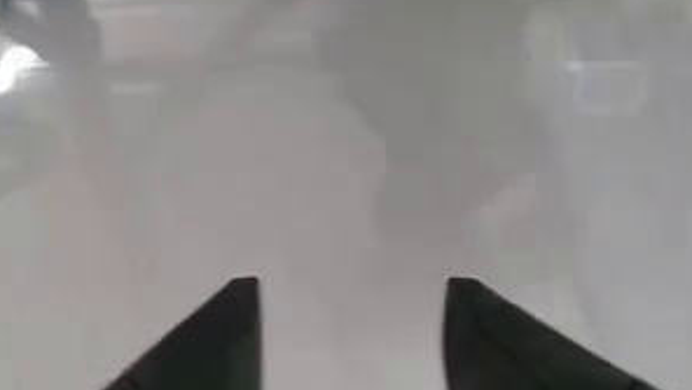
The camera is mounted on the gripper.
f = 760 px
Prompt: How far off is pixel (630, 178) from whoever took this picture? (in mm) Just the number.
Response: 366

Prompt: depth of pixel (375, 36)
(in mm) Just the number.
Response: 490

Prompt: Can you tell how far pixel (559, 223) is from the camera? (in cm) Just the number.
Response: 34.4

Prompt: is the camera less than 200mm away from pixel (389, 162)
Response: no

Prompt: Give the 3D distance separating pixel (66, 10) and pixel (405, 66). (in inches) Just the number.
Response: 10.5

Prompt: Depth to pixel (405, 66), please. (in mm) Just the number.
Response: 458

